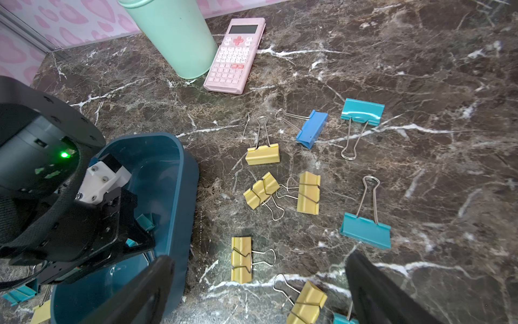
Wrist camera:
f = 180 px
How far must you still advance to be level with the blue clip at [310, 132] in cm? 19.6
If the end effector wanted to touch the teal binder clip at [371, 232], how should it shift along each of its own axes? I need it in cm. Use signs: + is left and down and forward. (-13.4, 7.6, 9.6)
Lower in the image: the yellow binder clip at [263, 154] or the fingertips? The fingertips.
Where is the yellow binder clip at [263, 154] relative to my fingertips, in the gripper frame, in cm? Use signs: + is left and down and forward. (-0.8, 2.4, 18.8)
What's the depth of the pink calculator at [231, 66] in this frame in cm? 34.4
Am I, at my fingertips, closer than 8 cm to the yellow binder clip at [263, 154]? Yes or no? No.
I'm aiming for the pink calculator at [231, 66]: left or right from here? left
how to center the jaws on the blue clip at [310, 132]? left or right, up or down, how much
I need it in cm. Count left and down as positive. (-7.6, -0.6)
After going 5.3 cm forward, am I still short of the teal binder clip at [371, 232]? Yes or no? Yes.
